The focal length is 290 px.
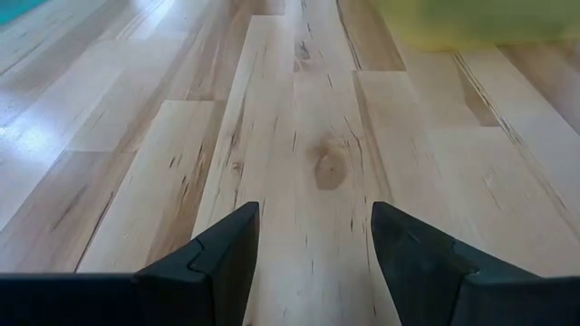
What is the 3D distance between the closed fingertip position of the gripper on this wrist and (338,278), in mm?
31

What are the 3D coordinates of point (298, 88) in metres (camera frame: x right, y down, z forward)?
(0.005, -0.055, 0.211)

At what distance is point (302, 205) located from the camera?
0.144 meters

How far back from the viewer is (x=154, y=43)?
25.6cm

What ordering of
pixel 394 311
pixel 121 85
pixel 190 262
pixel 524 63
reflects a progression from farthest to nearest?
pixel 524 63, pixel 121 85, pixel 394 311, pixel 190 262

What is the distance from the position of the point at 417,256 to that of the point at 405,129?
12.1 cm

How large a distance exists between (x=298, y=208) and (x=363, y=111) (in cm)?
8.7

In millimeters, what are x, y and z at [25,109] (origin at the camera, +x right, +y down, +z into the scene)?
(-177, -37, 193)

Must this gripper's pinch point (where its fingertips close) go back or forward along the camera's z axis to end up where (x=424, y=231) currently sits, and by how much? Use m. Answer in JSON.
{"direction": "back", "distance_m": 0.029}

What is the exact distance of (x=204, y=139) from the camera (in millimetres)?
175

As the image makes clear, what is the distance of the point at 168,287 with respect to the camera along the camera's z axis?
0.137 feet

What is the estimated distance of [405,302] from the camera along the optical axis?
83 millimetres

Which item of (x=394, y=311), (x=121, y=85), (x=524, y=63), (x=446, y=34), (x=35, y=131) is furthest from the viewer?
(x=446, y=34)

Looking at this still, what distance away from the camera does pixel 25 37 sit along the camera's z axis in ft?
0.852

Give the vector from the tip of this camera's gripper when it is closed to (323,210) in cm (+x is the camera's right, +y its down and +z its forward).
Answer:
(0.5, 0.3, 3.3)

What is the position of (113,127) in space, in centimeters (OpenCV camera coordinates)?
(-11.1, -2.4, 18.1)

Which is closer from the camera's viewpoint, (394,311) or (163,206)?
(394,311)

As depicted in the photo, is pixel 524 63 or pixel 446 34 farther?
pixel 446 34

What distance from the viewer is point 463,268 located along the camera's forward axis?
6.2 centimetres

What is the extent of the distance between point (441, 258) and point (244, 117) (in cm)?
14.8

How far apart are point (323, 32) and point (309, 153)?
0.520 feet

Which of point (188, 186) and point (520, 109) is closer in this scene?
point (188, 186)

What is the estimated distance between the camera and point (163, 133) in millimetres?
178

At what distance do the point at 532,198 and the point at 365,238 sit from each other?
9.2 cm

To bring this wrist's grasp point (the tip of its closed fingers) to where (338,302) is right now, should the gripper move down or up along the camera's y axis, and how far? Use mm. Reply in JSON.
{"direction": "down", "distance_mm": 35}

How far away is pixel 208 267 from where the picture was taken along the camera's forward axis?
6.1 centimetres

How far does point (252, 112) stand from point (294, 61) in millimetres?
73
